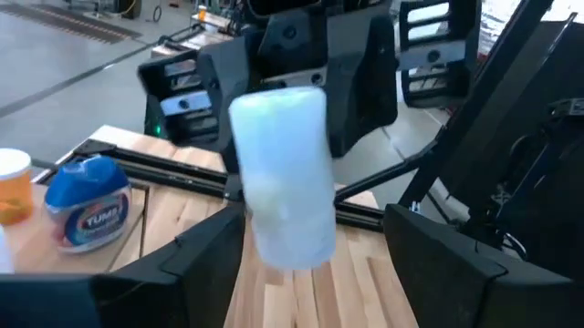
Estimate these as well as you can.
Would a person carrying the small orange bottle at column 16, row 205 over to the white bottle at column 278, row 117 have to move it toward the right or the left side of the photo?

Right

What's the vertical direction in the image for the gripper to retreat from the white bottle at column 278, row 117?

Down

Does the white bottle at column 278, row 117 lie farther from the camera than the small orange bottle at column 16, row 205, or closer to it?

Closer

